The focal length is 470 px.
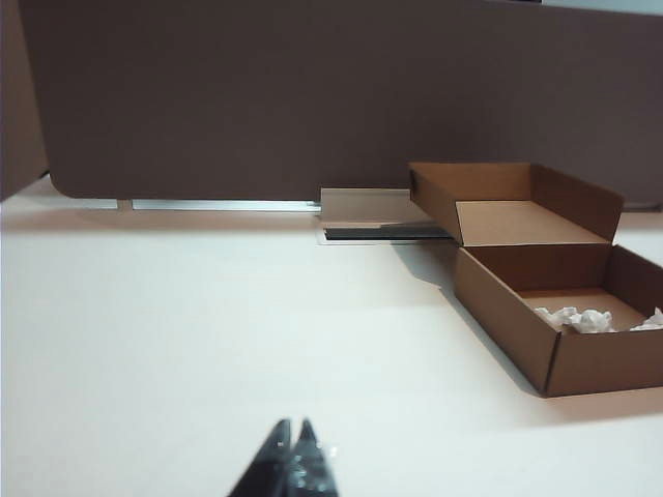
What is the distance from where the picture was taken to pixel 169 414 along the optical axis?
35.4 centimetres

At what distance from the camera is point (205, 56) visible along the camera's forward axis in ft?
2.245

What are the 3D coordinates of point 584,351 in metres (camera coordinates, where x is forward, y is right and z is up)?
(0.381, 0.197, -0.082)

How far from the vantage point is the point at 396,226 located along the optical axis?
0.769 m

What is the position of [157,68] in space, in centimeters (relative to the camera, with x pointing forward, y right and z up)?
(68.5, -26.4, 26.2)

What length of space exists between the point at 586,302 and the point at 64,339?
1.817 feet

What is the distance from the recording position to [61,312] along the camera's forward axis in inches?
18.81

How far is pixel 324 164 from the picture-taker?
30.63 inches

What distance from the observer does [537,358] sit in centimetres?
39.8

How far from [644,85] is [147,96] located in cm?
79.8

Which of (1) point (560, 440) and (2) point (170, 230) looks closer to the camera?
(1) point (560, 440)

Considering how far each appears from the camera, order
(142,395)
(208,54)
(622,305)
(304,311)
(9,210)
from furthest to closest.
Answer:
(9,210) > (208,54) > (622,305) > (304,311) > (142,395)

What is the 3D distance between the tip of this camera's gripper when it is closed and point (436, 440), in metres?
0.278

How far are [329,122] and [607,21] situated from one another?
0.457 metres

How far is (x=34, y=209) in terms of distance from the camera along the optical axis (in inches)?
29.51

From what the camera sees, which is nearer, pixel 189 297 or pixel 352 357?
pixel 352 357

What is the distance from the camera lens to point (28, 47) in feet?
2.139

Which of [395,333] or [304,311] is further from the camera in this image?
[304,311]

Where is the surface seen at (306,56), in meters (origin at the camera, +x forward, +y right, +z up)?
(0.700, -0.051, 0.287)

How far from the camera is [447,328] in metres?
0.485

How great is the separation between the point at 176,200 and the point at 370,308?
1.441 ft

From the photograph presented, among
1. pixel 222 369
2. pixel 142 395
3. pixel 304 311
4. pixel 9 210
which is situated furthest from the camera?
pixel 9 210

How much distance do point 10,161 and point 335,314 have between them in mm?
896

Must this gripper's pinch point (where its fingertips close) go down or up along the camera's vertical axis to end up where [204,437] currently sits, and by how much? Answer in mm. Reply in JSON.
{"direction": "down", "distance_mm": 95}

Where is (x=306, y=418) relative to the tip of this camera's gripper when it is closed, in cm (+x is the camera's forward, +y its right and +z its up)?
(26.1, -1.7, -9.0)

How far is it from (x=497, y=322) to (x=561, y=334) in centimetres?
9.1

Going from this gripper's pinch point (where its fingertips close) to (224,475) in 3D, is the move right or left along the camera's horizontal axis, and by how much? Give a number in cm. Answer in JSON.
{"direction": "left", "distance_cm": 6.6}
